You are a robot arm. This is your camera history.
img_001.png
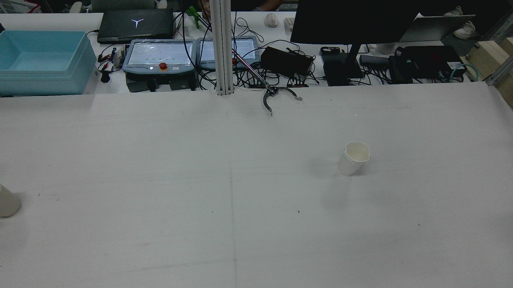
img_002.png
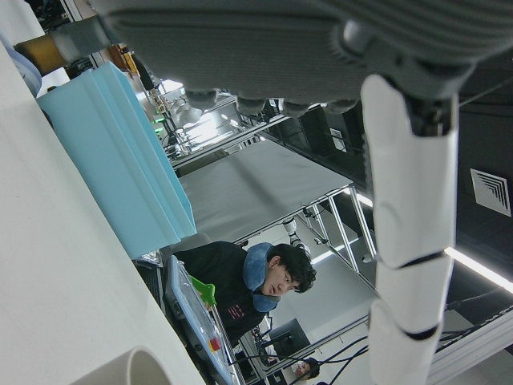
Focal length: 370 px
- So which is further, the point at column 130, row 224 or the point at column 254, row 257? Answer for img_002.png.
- The point at column 254, row 257.
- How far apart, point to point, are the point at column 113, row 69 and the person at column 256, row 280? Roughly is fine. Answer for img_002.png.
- roughly 46 in
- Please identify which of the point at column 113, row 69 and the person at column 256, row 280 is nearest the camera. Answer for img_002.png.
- Closer: the point at column 113, row 69
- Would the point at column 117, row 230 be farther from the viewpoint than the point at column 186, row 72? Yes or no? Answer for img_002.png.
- yes
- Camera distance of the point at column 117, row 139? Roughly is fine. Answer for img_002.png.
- 23 in or so.
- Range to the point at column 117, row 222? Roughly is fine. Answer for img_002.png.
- 25 in.
